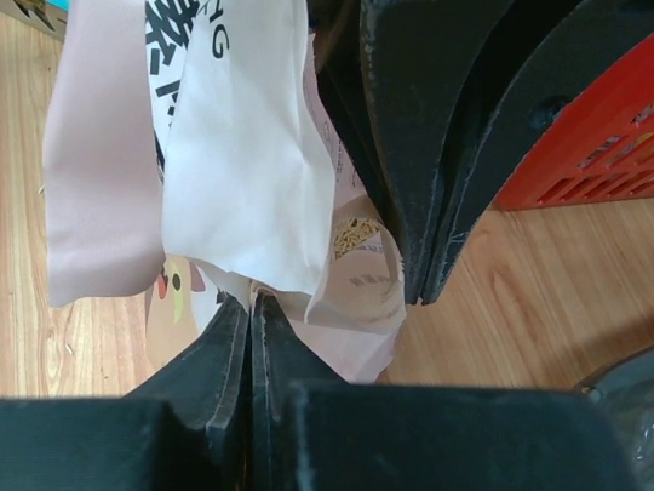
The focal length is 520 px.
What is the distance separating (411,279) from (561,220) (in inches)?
9.56

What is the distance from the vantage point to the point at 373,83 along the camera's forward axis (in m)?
0.10

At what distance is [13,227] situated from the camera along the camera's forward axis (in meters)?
0.33

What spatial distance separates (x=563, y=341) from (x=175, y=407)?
31.2 centimetres

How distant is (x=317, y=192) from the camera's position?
0.313 feet

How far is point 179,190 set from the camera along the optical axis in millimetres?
109

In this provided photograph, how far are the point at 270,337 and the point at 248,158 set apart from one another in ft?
0.12

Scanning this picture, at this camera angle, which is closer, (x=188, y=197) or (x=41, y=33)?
(x=188, y=197)

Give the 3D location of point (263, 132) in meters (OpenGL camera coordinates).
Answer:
(-0.012, 0.022, -0.099)

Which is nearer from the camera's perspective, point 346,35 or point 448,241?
point 346,35

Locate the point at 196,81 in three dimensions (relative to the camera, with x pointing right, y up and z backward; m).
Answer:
(-0.027, 0.034, -0.106)

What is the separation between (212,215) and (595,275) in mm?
314

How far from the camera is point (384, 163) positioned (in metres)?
0.12

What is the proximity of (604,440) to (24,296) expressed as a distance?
34.9 cm

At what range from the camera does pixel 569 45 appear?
95mm

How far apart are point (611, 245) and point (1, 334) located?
0.39m

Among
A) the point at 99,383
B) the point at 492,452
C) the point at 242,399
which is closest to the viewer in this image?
the point at 492,452

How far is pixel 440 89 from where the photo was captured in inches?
3.98

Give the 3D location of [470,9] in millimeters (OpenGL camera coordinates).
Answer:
(20, 34, -79)

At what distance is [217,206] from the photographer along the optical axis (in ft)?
0.34

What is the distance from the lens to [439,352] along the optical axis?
0.33m

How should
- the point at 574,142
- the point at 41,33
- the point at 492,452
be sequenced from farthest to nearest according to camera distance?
1. the point at 41,33
2. the point at 574,142
3. the point at 492,452

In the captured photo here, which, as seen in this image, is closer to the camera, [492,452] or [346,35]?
[492,452]
